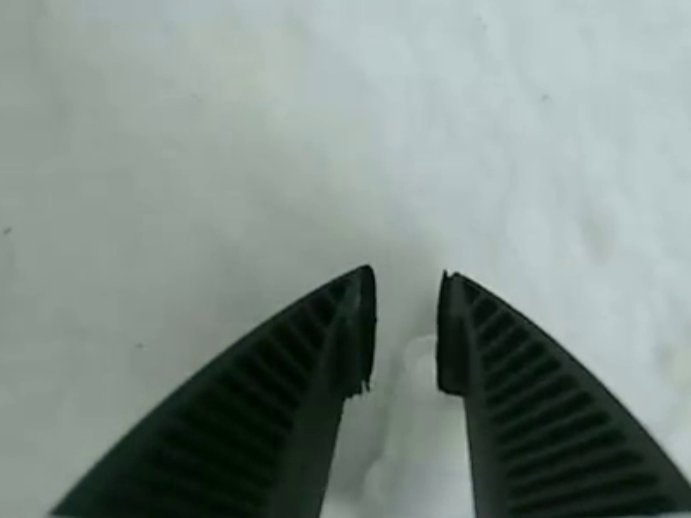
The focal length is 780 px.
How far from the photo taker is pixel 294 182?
0.132 meters

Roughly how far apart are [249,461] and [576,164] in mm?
67

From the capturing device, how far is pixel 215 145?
134mm

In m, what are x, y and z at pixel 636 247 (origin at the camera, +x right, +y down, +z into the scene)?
(0.047, -0.002, 0.123)

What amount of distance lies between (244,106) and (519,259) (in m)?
0.052

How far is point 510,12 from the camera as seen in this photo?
117 millimetres

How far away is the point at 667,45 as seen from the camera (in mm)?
112

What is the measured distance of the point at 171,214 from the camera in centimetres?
14.0

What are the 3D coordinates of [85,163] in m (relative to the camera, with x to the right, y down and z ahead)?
(-0.045, -0.017, 0.140)

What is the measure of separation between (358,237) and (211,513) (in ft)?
0.183

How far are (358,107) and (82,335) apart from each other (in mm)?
69

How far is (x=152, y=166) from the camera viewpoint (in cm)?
13.8

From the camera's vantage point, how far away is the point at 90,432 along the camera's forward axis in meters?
0.159

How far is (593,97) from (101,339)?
98mm

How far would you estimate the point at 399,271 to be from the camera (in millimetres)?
134

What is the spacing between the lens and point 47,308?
151 millimetres

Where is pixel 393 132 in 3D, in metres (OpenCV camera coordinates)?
(0.008, -0.021, 0.126)
